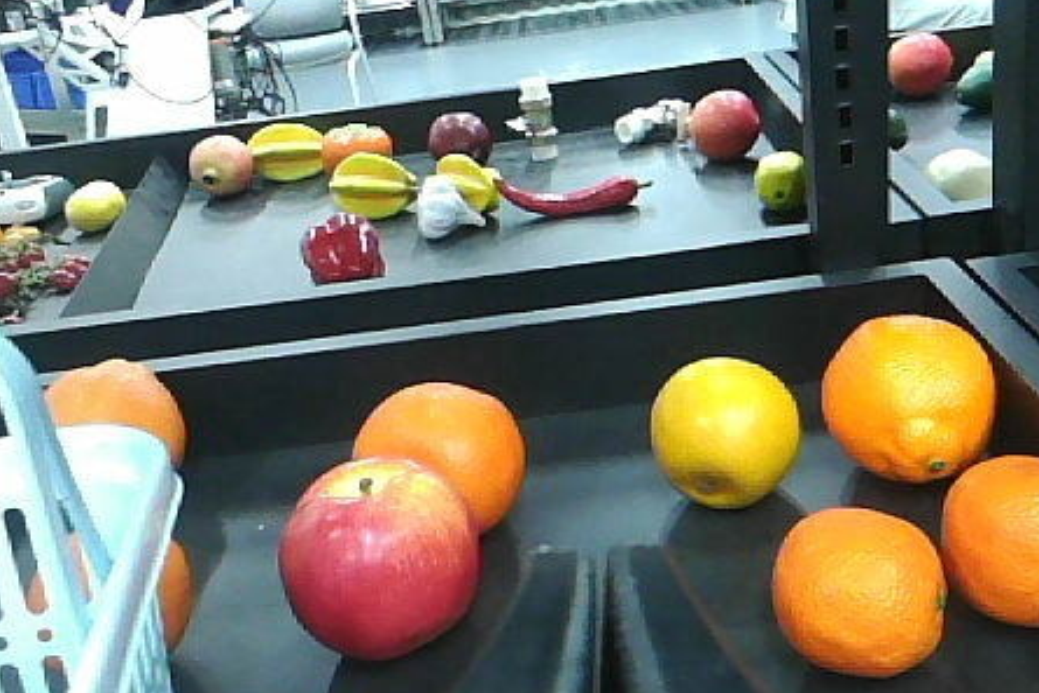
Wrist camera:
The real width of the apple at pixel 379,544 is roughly 9.2 cm.
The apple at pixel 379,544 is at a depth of 53.1 cm.
